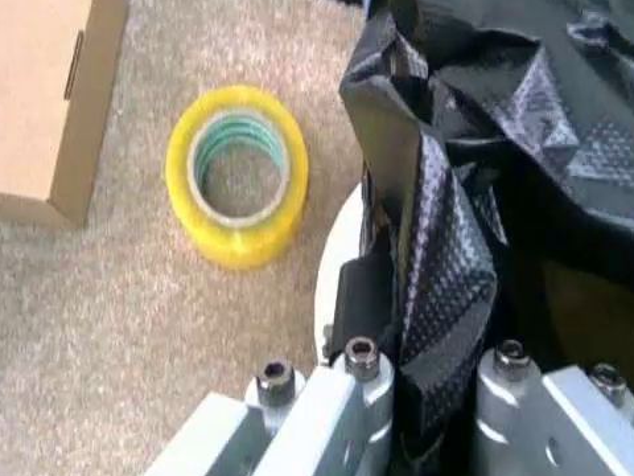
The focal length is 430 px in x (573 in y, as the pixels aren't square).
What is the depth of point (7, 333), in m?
0.346
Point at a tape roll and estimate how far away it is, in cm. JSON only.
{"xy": [231, 117], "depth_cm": 39.1}
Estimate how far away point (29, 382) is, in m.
0.341
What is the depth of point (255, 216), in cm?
37.2
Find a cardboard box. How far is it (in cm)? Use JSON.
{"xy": [40, 1], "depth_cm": 35.5}
